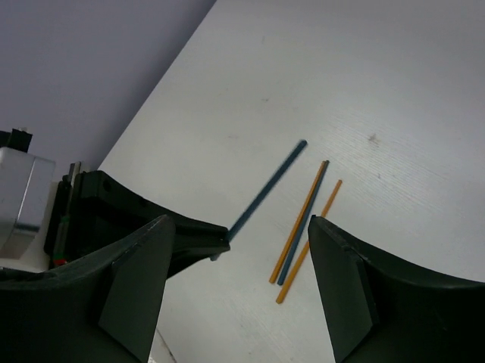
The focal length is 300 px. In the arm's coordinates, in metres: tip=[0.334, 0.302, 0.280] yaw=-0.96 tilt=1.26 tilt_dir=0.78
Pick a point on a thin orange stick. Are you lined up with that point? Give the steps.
Thin orange stick: at (286, 285)
Where the gripper would land if lowered vertically: (347, 264)
Gap right in the image ≈ -0.081 m
Gap up in the image ≈ -0.024 m
Image right, in the arm's axes = (cos(yaw), sin(yaw)) = (cos(-0.96), sin(-0.96)) = (0.574, -0.819)
Image up, in the arm's axes = (-sin(yaw), cos(yaw)) = (0.819, 0.574)
Move = gap right × image right + gap up × image up = -0.081 × (0.574, -0.819) + (-0.024) × (0.819, 0.574) = (-0.066, 0.053) m
New position = tip + move = (0.334, 0.302) + (-0.066, 0.053) = (0.268, 0.355) m
Distance to move = √((-0.066)² + 0.053²) = 0.085 m
Lined up (within 0.02 m)? 0.085 ≥ 0.02, so no
